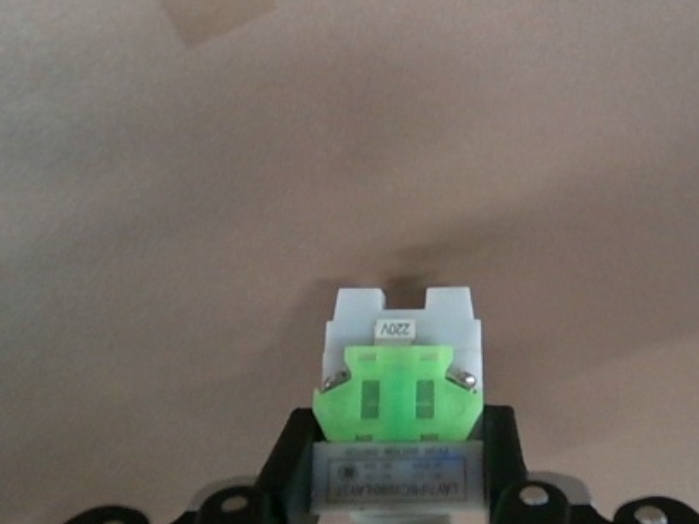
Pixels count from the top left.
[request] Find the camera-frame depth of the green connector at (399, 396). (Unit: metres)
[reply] approximately 0.146 metres
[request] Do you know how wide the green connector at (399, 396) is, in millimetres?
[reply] approximately 21 millimetres
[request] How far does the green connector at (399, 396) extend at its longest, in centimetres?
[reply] approximately 3.6 centimetres
